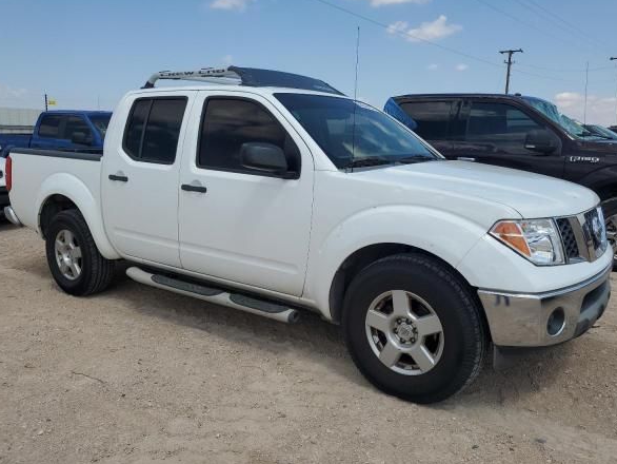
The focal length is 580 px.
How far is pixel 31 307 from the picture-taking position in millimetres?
5035

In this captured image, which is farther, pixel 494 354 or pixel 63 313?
pixel 63 313

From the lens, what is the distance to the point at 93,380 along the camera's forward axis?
11.9ft

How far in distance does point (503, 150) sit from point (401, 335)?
173 inches

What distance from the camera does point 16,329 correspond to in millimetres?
4498

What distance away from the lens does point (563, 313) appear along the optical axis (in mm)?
3016

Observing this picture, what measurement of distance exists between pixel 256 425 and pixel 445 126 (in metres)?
5.36

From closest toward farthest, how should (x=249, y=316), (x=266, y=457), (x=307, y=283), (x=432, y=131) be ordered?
(x=266, y=457), (x=307, y=283), (x=249, y=316), (x=432, y=131)

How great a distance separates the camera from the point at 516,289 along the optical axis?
2.89 meters

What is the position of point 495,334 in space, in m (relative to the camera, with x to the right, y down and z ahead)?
(0.98, 0.54, 2.99)

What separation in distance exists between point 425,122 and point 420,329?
4942 mm

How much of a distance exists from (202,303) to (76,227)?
1.29m

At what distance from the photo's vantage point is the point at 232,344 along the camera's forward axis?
13.8 feet

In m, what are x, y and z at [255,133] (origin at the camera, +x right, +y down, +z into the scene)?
(-0.37, -0.68, 3.97)

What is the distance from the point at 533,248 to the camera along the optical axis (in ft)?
9.74

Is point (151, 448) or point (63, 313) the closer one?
point (151, 448)

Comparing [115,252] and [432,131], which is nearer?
[115,252]

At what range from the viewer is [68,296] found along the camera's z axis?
17.6 feet

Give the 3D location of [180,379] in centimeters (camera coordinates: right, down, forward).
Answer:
(-81, 93, 365)

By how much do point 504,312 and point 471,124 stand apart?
4.78m

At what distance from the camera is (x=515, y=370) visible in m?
3.77

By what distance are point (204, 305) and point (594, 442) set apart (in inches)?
127

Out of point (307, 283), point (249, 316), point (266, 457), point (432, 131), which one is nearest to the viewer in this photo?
point (266, 457)
